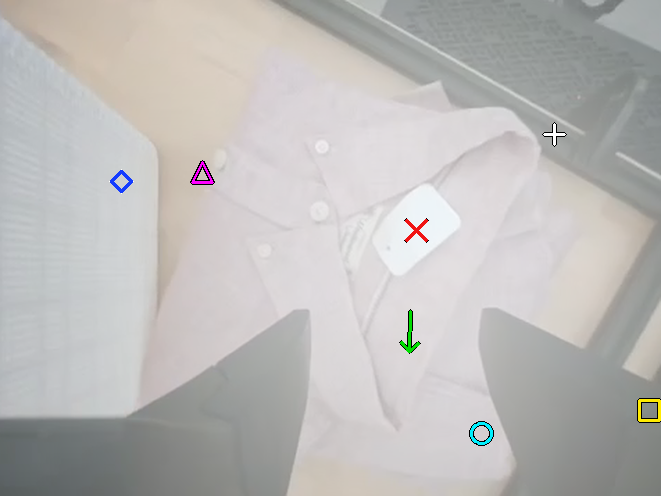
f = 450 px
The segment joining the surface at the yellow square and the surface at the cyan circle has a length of 24.9 cm.
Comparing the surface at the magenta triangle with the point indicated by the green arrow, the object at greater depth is the surface at the magenta triangle.
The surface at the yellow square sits 5.7 cm from the camera.
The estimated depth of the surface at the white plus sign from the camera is 31.7 cm.
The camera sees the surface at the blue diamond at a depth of 27.2 cm.
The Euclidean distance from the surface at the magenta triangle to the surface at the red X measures 17.4 cm.
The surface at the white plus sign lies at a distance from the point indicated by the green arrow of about 19.4 cm.
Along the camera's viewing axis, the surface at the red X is 25.7 cm out.
